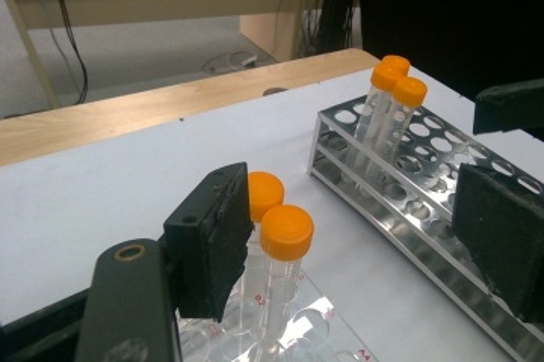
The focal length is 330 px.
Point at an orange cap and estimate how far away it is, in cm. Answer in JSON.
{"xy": [286, 222], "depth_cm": 12.8}
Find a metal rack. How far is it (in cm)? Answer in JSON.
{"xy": [404, 205], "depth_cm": 25.6}
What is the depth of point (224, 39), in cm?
214.1
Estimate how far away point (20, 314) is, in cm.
19.6
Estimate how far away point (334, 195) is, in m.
0.313
